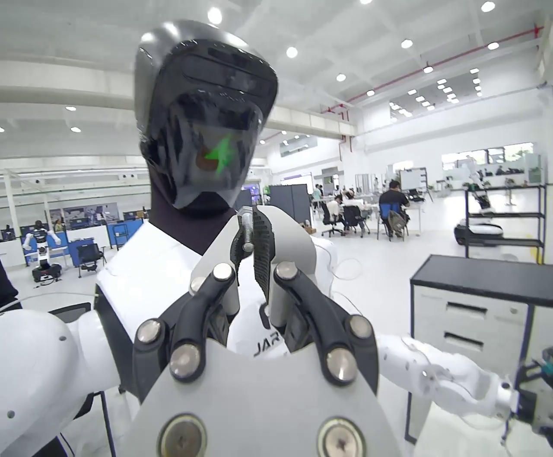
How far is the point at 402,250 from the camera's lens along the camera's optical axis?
3.784 meters

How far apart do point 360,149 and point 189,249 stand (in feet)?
25.390

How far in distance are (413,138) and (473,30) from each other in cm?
262.6

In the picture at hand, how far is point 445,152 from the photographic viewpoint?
5.094 m

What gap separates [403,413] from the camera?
1.072 meters

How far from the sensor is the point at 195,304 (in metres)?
0.075

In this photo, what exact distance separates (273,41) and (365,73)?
2.535 m

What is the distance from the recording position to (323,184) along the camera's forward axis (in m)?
6.664

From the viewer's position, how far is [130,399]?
5.004 ft

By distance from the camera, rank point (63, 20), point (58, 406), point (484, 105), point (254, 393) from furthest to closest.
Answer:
point (484, 105), point (63, 20), point (58, 406), point (254, 393)

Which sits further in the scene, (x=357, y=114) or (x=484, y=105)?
(x=357, y=114)

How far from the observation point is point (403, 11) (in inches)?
125.36

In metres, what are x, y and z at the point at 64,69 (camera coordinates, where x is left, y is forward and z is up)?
(3.355, 3.196, 2.524)

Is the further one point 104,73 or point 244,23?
point 104,73

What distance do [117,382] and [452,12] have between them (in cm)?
594.3

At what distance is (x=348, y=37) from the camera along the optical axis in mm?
3734

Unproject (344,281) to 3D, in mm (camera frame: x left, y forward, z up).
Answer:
(-1108, 2907, -858)

